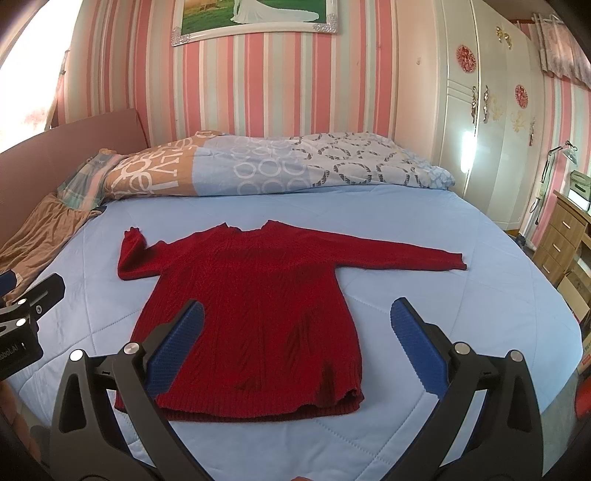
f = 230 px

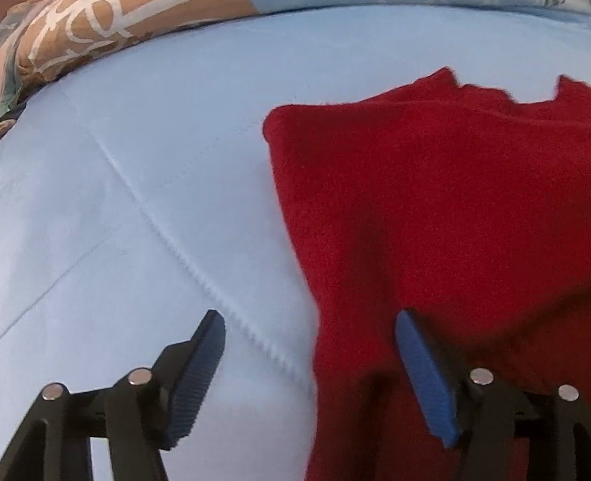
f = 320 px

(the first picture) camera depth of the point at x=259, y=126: 1675 millimetres.
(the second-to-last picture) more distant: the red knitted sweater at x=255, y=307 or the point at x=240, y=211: The point at x=240, y=211.
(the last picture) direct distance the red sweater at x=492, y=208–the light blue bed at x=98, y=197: 278 millimetres.
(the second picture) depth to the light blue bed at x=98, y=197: 234 millimetres.
